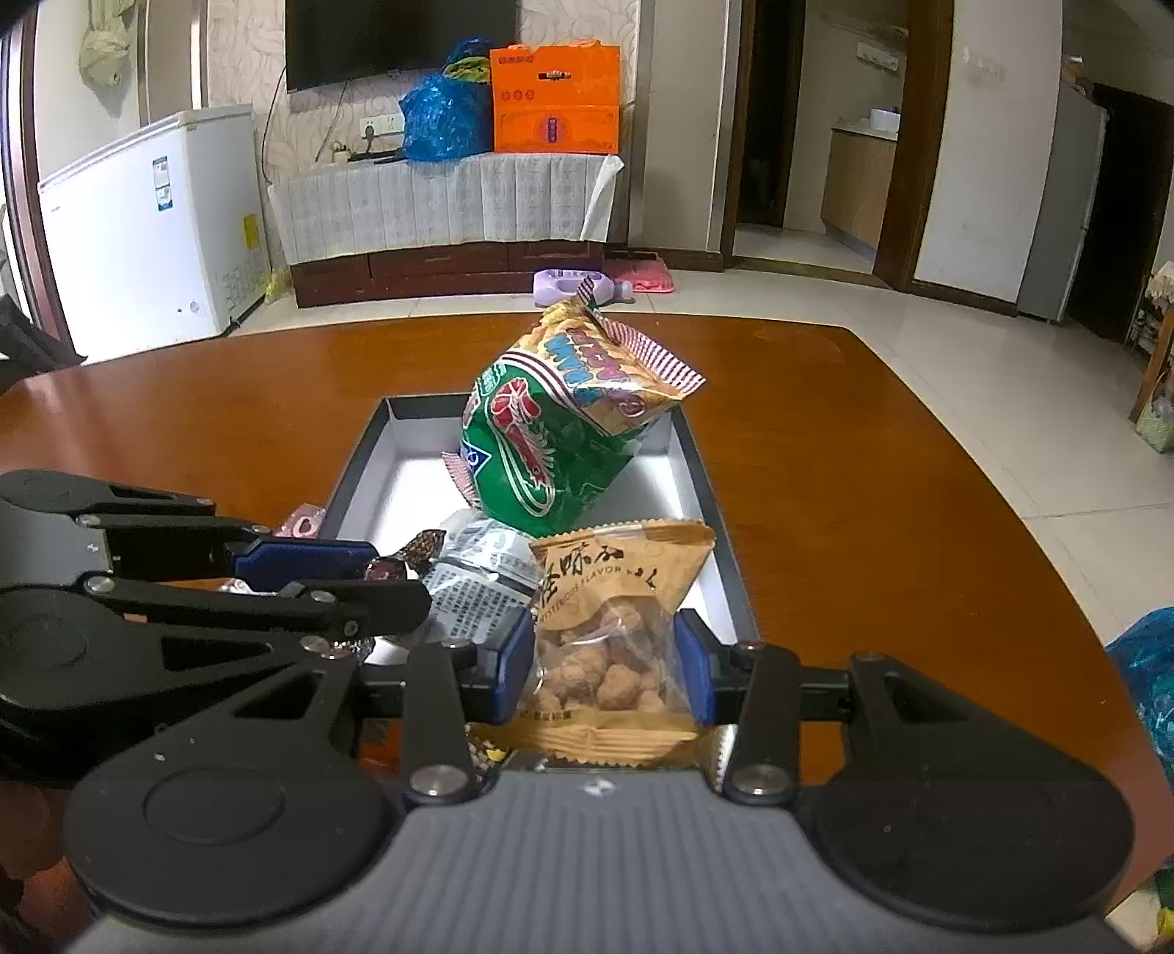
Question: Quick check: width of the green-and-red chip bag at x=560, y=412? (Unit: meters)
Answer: 0.108

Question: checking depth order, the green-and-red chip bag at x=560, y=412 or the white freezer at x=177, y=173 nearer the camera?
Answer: green-and-red chip bag

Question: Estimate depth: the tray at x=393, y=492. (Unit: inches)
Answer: 11.4

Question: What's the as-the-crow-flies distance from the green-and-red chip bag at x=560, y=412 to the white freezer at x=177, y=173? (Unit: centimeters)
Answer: 195.1

